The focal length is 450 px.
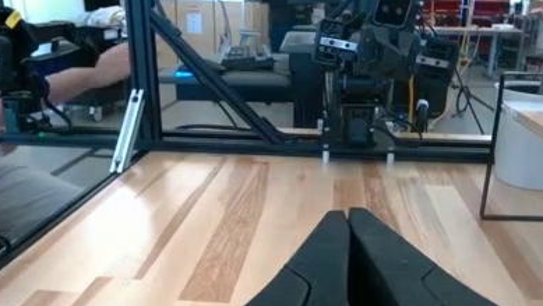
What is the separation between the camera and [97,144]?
2.631 feet

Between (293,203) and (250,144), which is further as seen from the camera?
(250,144)

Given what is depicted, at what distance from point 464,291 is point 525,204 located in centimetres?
56.4

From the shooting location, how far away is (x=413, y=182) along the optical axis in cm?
61.5

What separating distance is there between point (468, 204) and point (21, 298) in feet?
1.592

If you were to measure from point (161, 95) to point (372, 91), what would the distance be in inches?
15.25

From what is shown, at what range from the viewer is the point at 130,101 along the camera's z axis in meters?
0.758

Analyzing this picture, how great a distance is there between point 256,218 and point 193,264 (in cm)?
10.9

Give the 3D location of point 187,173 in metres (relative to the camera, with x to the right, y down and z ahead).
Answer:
(-0.118, 0.030, 0.654)

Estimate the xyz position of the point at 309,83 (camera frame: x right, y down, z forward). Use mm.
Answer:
(97, -177, 1143)

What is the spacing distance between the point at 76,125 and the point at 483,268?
0.727 m

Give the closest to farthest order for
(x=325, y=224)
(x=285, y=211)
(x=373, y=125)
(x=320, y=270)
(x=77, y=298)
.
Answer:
(x=320, y=270) → (x=325, y=224) → (x=77, y=298) → (x=285, y=211) → (x=373, y=125)

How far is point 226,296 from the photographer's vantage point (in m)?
0.392

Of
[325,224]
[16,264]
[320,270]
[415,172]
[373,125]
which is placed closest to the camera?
[320,270]

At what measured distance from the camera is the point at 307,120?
118.5 centimetres

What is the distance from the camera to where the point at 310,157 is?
0.719 meters

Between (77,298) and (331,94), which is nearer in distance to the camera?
(77,298)

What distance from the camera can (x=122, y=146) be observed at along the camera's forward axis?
711 millimetres

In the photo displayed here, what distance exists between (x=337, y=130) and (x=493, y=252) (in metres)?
0.345

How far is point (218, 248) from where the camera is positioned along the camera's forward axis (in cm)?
46.5

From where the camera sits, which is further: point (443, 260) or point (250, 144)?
point (250, 144)

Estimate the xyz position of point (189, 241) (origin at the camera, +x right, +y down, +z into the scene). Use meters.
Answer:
(-0.085, 0.092, 0.482)

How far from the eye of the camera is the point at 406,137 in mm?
753
